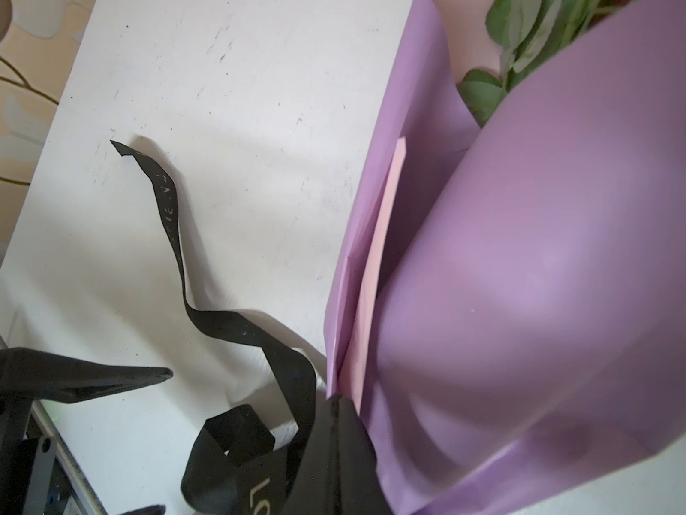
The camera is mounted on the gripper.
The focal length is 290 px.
How far does the camera sit from the surface at [173, 335] in cm?
27.2
Is the surface at [228, 318] further back in the scene than the surface at [141, 319]?
no
Depth of the surface at [103, 117] from the viewer in cm?
36.6
Tell me which of the surface at [32, 96] and the surface at [490, 22] is more distant from the lens.
surface at [32, 96]
Depth of the surface at [150, 141] from the viewer in cm?
32.0
